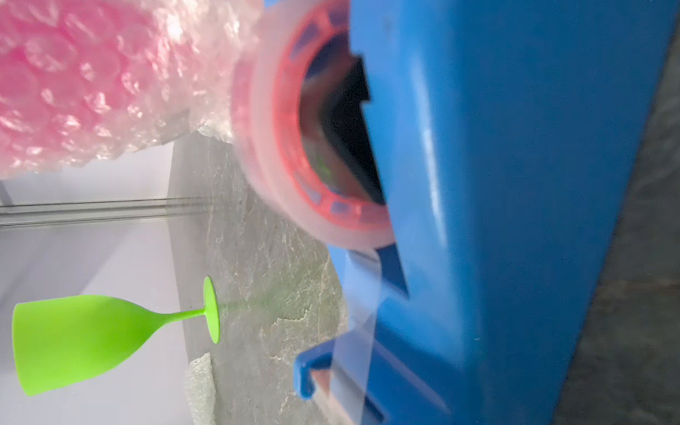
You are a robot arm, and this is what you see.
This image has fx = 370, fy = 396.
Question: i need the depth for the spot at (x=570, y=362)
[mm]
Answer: 73 millimetres.

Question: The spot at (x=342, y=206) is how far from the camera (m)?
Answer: 0.063 metres.

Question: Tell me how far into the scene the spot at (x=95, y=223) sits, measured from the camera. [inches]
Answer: 32.3 inches.

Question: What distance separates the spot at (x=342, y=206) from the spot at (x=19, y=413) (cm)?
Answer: 87.7 centimetres.

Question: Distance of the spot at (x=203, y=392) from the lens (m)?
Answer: 0.504 metres.

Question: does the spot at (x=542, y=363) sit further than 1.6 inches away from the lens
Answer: Yes.

